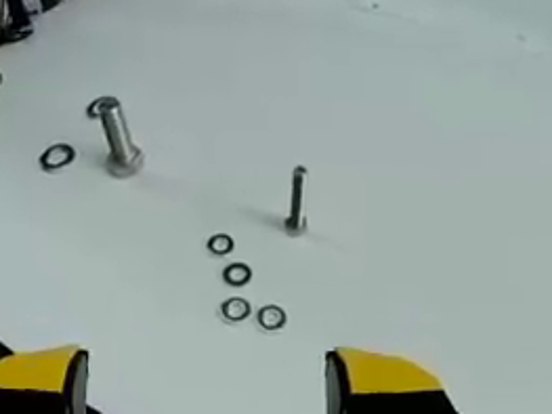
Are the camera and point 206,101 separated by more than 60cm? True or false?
False
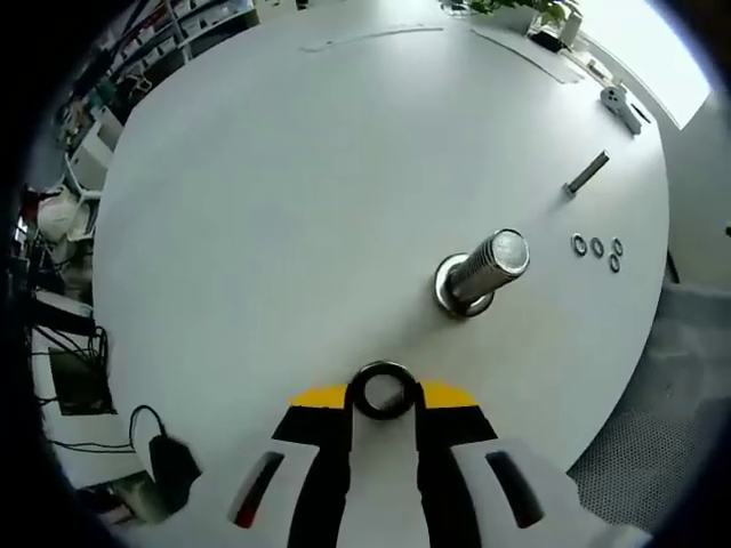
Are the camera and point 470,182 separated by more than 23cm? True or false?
False
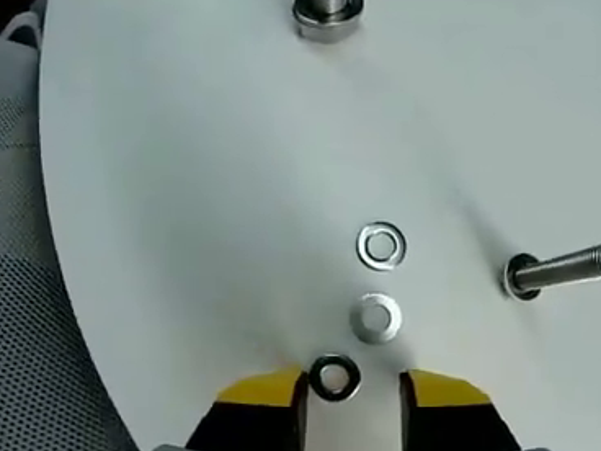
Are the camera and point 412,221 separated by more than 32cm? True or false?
False
